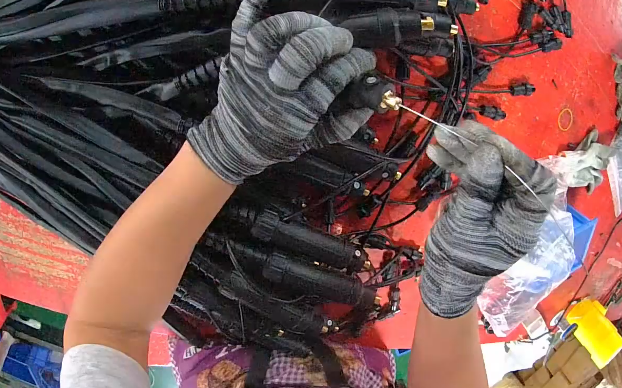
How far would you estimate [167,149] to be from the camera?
0.269 m

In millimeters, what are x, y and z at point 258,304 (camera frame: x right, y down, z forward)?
(-53, 108, 301)

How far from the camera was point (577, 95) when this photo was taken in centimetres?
36.7

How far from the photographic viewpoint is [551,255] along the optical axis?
38.1 centimetres

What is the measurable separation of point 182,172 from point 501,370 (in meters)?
1.538

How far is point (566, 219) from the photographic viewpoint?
1.157 feet

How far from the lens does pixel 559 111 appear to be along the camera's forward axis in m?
0.374

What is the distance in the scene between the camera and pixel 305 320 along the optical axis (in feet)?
1.044

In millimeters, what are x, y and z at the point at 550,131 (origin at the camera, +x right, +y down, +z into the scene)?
(362, -105, 390)

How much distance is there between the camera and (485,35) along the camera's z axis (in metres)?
0.310

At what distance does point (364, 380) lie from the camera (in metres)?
0.401

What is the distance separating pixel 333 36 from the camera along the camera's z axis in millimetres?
163

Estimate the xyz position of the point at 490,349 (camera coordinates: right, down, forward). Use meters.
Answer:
(0.771, 0.659, 1.115)
